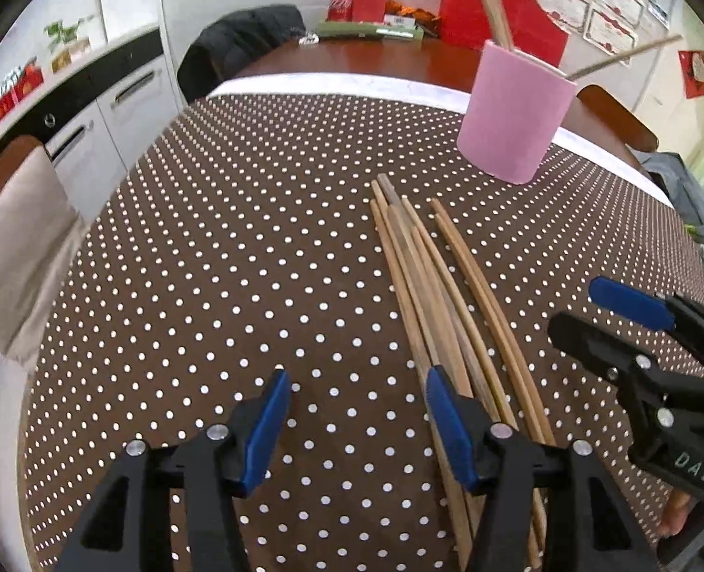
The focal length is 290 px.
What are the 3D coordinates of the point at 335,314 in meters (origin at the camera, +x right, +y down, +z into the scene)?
(-0.008, 0.014, 0.143)

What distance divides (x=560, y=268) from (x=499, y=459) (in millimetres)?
164

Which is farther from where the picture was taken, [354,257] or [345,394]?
[354,257]

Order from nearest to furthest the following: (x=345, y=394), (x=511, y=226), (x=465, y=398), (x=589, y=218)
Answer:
(x=465, y=398), (x=345, y=394), (x=511, y=226), (x=589, y=218)

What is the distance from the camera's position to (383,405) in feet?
0.40

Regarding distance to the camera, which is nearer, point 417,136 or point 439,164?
point 439,164

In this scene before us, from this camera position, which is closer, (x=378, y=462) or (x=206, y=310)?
(x=378, y=462)

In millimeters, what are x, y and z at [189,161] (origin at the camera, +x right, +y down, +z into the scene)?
(-138, -108, 207)

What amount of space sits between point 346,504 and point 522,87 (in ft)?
0.88

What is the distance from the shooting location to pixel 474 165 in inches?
8.80

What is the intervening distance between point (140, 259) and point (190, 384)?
9.1cm

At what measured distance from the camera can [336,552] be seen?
0.09 meters

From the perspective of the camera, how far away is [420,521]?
9.4 cm

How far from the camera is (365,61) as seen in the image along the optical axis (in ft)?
1.24

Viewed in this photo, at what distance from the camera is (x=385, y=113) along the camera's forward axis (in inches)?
10.25

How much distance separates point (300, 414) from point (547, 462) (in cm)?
9.9

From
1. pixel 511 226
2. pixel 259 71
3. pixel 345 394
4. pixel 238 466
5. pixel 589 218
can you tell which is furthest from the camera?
pixel 259 71

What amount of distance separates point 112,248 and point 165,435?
0.444 ft

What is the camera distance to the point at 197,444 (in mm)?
65

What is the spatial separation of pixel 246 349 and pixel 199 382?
0.03 meters

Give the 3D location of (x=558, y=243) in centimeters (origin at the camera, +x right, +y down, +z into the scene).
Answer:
(15.8, -3.5, 18.4)

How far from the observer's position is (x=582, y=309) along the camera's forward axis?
6.08 inches

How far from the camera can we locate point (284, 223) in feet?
0.56
